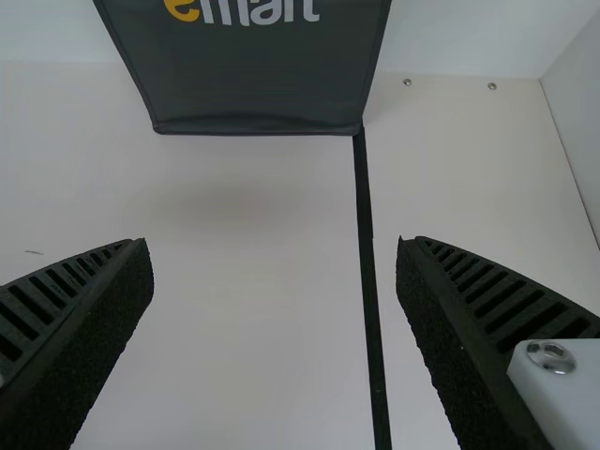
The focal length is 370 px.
Query: What is the distance between the camera and the spot at pixel 342,299 (cm)?
Result: 43.8 cm
Query: Figure out whether the spot at pixel 287,77 or the spot at pixel 561,80 is nearer the camera.
Result: the spot at pixel 287,77
Query: Let me know the depth of the spot at pixel 237,227. Report lengths in cm.
Result: 47.0 cm
Query: What depth would a depth sensor at the camera report for the spot at pixel 367,181 (cm)?
Result: 50.9 cm
Query: Using depth, how far is the spot at pixel 237,227 from the spot at pixel 561,80 (cm)?
Result: 54.0 cm
Query: Tell me how far into the scene the spot at pixel 517,176 sits, measured from the camera. Report lengths in cm.
Result: 52.6 cm
Query: What depth does the camera see the spot at pixel 517,101 at (cm)?
Result: 58.7 cm
Query: Any idea how far the spot at pixel 287,77 is from the spot at pixel 367,181 (cm)?
Result: 17.4 cm
